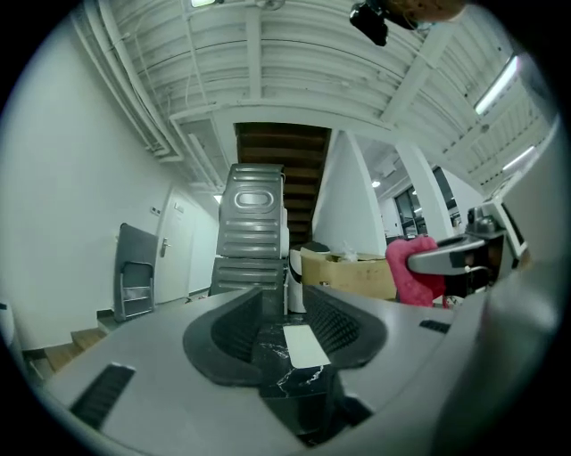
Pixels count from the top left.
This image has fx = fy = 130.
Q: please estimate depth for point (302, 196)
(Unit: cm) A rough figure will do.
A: roughly 225 centimeters
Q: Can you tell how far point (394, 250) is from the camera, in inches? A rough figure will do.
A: roughly 6 inches
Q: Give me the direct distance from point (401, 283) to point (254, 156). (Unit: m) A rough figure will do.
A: roughly 1.99 meters
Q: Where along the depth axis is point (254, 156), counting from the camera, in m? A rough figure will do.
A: roughly 1.75 meters
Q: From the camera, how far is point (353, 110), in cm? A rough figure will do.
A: roughly 125 centimeters
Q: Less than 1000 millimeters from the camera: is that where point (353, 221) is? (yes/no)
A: no
